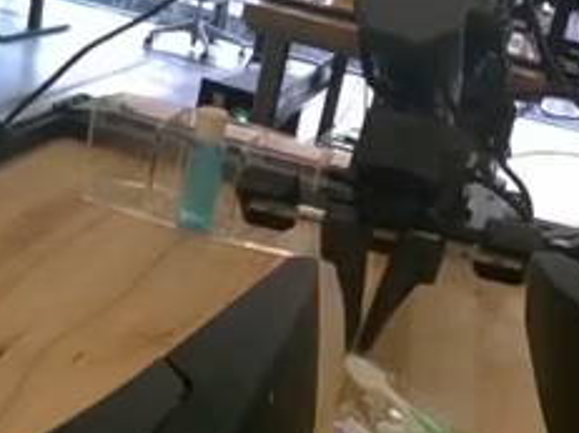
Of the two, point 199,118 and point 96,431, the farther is point 199,118.
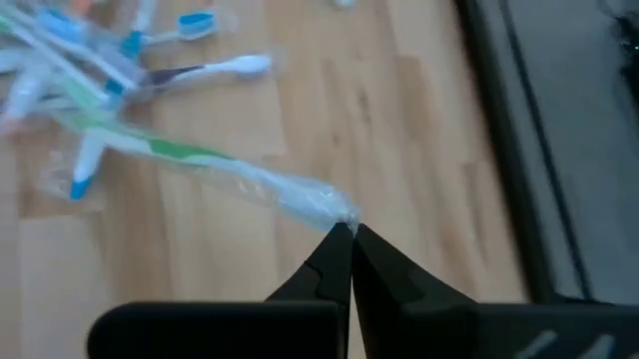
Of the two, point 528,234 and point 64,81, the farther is point 528,234.
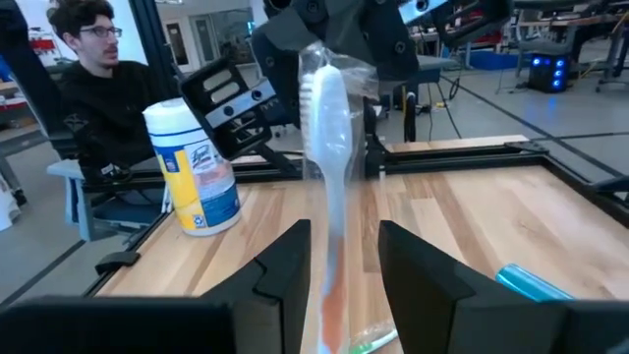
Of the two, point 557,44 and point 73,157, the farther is point 557,44.
